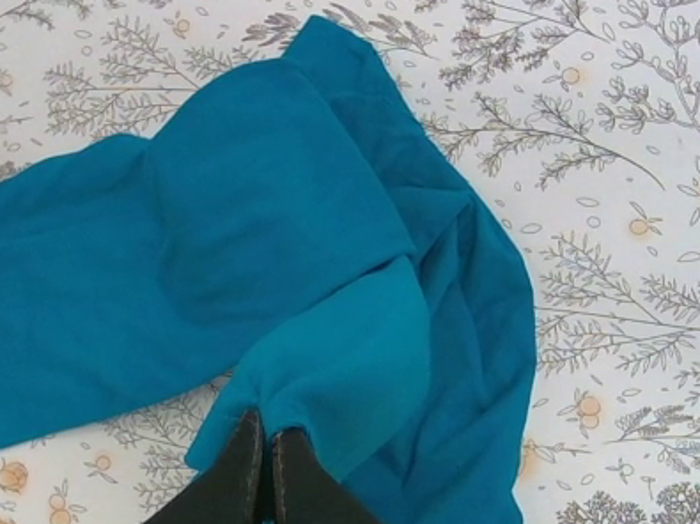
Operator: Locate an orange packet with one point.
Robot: Orange packet not found
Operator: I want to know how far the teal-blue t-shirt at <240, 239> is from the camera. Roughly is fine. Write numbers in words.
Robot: Thirty-three centimetres
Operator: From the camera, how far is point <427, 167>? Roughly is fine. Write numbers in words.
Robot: Thirty-eight centimetres
